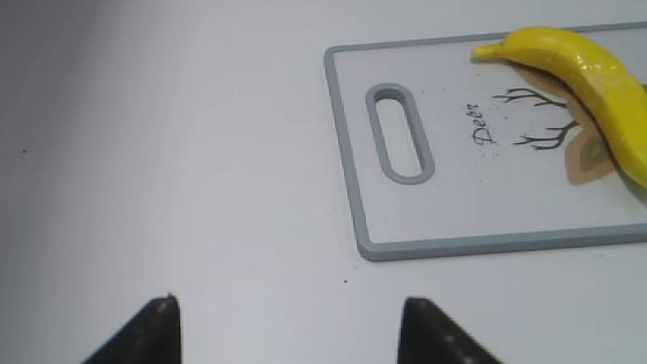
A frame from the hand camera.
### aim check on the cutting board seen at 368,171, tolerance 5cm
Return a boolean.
false

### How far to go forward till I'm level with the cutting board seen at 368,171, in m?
about 0.311m

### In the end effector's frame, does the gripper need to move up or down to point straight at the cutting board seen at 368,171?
down

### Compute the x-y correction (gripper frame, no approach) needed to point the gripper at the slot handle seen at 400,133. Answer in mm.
right by 94mm, then down by 47mm

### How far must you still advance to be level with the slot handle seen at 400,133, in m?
about 0.348m

